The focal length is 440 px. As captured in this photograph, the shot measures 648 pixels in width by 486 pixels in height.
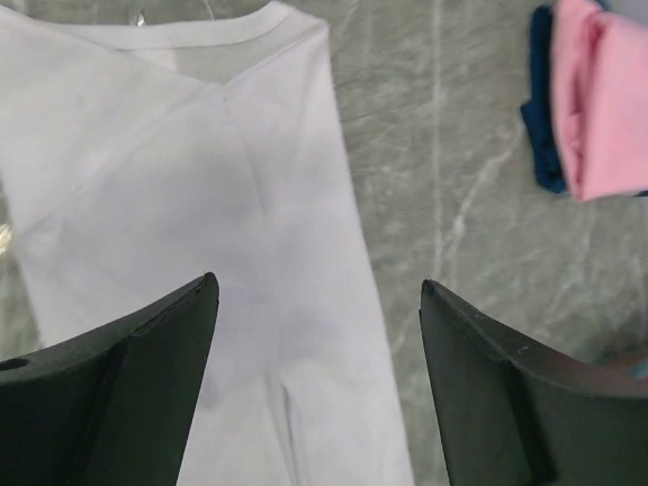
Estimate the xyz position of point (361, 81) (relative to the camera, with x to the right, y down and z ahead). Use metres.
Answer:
(0.029, -0.126, 0.339)

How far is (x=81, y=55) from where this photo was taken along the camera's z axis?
0.242 meters

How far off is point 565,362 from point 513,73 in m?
0.431

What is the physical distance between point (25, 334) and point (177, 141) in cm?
13.4

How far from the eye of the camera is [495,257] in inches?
16.83

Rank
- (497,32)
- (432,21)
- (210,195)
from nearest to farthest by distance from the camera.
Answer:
(210,195) < (432,21) < (497,32)

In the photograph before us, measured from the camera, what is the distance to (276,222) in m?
0.305

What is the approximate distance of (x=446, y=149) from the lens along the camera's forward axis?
1.275 ft

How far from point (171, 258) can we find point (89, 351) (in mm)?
191

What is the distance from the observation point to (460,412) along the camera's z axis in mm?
101

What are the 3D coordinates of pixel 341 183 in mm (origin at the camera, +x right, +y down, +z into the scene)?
(13, -45, 332)

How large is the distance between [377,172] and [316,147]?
57 millimetres

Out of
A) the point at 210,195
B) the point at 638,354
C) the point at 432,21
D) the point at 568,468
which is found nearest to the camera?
the point at 568,468

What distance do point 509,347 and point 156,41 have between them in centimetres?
26.3

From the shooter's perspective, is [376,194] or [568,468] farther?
[376,194]

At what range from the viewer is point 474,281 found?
41.2 centimetres

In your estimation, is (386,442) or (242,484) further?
(386,442)

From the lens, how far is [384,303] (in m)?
0.356

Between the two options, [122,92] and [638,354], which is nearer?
[122,92]

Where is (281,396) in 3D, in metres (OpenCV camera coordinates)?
(-0.029, 0.108, 0.311)

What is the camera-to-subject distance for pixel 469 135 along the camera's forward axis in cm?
40.4

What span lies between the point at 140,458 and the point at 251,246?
206 mm

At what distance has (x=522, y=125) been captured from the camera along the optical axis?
44.5 centimetres
